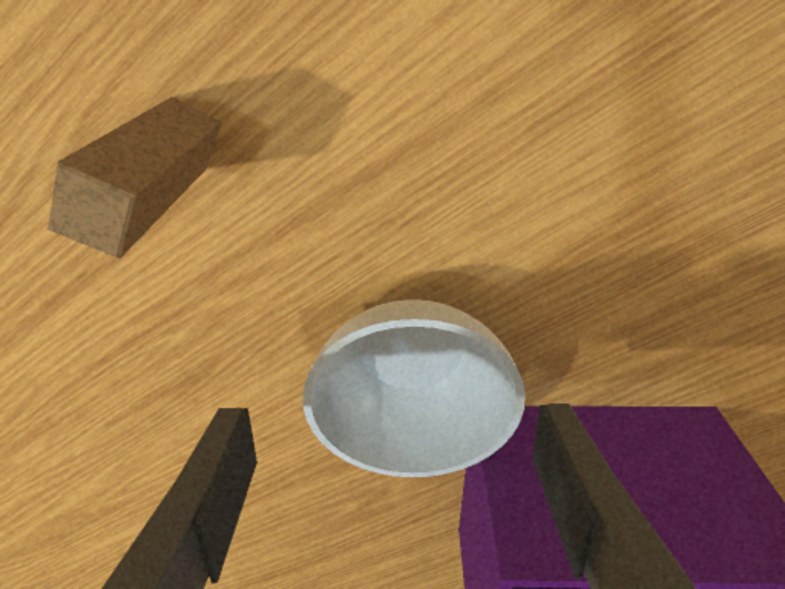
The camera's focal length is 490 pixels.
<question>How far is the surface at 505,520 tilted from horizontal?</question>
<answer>90°</answer>
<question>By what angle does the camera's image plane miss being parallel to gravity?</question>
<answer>56°</answer>
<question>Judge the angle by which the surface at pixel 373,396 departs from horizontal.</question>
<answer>47°</answer>
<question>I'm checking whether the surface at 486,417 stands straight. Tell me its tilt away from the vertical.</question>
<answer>19°</answer>
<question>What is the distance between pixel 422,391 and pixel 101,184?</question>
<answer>15.5 cm</answer>
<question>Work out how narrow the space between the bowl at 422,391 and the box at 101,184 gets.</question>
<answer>6.7 cm</answer>
